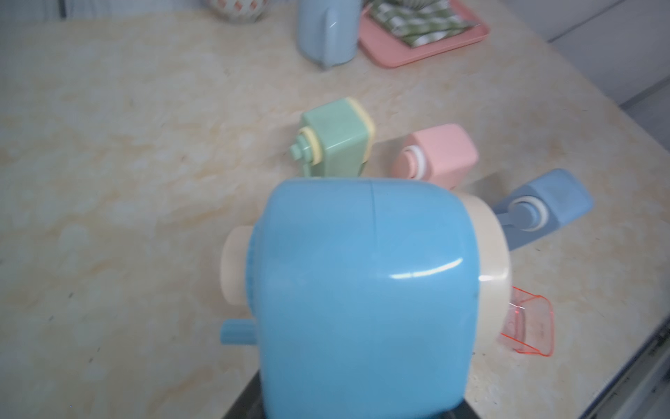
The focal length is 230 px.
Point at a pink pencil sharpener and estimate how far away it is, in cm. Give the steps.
Pixel: (438, 156)
Edge pixels: (404, 146), (476, 162)
Size in pixels = √((476 − 404)² + (162 − 146)²) = 74 px
Physical size ≈ 7.4 cm
Depth = focal length × physical size / size in pixels = 230 × 7.4 / 74 = 23.0 cm
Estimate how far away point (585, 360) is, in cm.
25.2
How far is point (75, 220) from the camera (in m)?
0.22
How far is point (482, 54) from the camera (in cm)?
46.3
